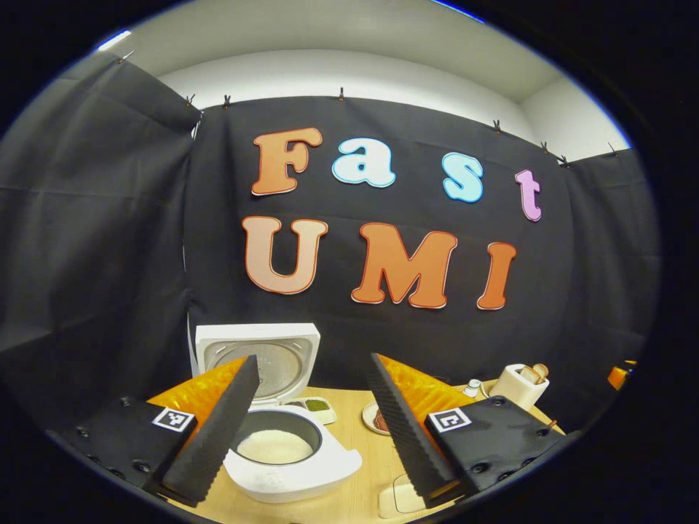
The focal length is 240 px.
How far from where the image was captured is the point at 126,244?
0.491m

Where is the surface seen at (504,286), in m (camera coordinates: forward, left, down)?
(0.838, -0.679, 0.114)

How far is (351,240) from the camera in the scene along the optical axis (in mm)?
831

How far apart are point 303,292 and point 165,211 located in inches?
26.20

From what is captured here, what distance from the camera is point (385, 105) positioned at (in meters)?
0.805

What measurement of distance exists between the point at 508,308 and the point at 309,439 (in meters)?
0.948

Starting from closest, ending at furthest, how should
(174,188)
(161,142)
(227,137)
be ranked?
1. (161,142)
2. (174,188)
3. (227,137)

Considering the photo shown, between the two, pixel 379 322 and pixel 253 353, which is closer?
pixel 253 353

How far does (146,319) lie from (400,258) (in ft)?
3.210

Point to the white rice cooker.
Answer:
(291, 474)

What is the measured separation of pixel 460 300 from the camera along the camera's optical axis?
0.843 m

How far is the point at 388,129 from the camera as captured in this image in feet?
2.660

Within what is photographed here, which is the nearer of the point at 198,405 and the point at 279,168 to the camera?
the point at 198,405

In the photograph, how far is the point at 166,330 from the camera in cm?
68.6

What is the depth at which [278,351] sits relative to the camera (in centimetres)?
41.0

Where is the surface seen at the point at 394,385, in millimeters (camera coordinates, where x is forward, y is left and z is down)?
(106, -26, 73)

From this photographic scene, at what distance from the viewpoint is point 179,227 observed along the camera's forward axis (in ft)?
2.541

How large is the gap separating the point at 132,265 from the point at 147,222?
18.7 cm
